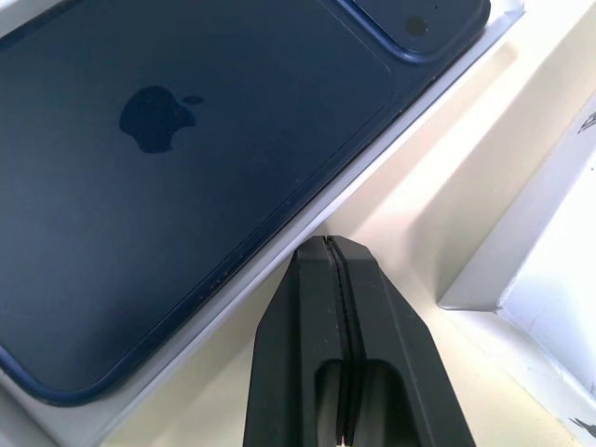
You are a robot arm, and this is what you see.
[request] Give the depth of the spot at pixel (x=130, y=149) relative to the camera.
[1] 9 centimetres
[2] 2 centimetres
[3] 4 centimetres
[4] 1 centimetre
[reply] 1
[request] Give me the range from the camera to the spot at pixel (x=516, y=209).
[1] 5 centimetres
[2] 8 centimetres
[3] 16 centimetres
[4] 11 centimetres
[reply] 4
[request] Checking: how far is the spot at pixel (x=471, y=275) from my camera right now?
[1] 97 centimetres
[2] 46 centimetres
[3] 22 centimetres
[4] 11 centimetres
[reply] 4
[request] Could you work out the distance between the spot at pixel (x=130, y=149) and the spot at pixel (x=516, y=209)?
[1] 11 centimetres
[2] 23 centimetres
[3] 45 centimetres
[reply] 1
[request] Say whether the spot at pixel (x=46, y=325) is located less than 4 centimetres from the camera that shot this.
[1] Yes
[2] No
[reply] 2
